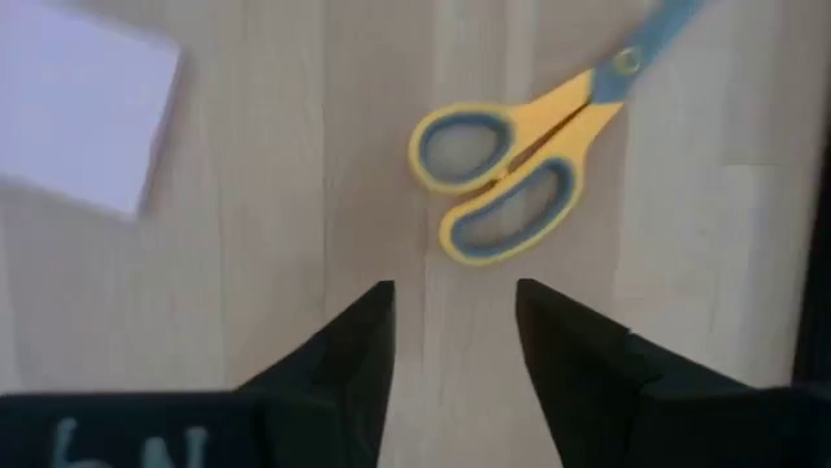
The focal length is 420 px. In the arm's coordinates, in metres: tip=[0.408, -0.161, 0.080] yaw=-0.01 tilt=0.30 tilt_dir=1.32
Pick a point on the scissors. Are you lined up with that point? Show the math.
Scissors: pixel (549, 128)
Going straight down, the gripper lands at: (423, 262)
Gap right in the picture ≈ 0.057 m
Gap up in the picture ≈ 0.062 m
Picture right, in the arm's axes = (cos(yaw), sin(yaw)) = (cos(-0.01), sin(-0.01)) = (1.000, -0.010)
Picture up, in the arm's axes = (-sin(yaw), cos(yaw)) = (0.010, 1.000)
Move = gap right × picture right + gap up × picture up = 0.057 × (1.000, -0.010) + 0.062 × (0.010, 1.000) = (0.058, 0.061) m
Goal = tip + move = (0.408, -0.161) + (0.058, 0.061) = (0.466, -0.100) m
Distance to move = √(0.058² + 0.061²) = 0.084 m
Lined up (within 0.02 m)? 0.084 ≥ 0.02, so no
